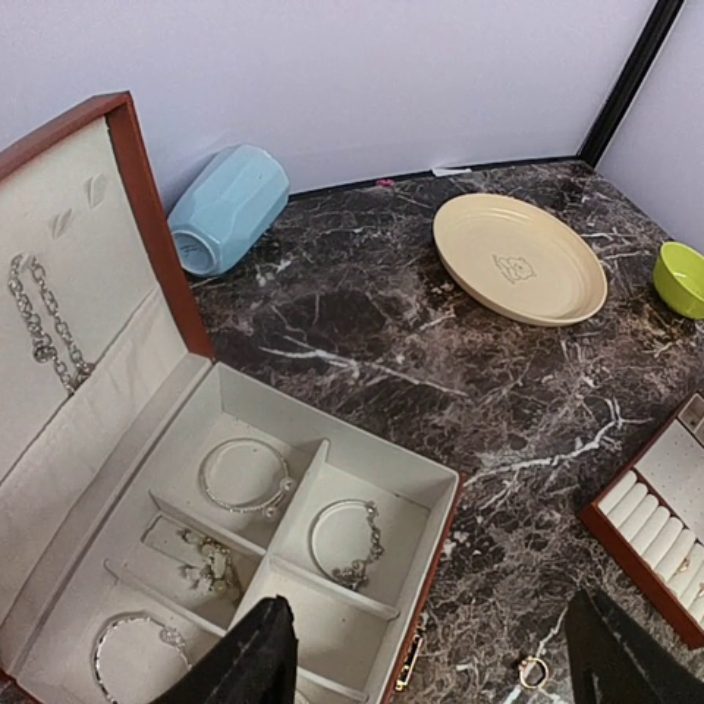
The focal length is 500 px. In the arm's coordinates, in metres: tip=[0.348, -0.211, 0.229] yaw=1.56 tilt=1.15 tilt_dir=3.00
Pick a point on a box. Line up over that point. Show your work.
Box: at (97, 483)
Spot straight below the gripper: (328, 677)
Error right in the picture ≈ -0.140 m
Error up in the picture ≈ 0.075 m
Picture right, in the arm's axes = (cos(yaw), sin(yaw)) = (cos(1.56), sin(1.56)) = (0.011, 1.000)
Picture up, in the arm's axes = (-sin(yaw), cos(yaw)) = (-1.000, 0.011)
Move = error right × picture right + error up × picture up = -0.140 × (0.011, 1.000) + 0.075 × (-1.000, 0.011) = (-0.077, -0.139) m
Goal = tip + move = (0.348, -0.211) + (-0.077, -0.139) = (0.271, -0.350) m
Length of the move = √((-0.077)² + (-0.139)²) = 0.159 m
Lined up to begin with (within 0.02 m)? 0.159 ≥ 0.02, so no
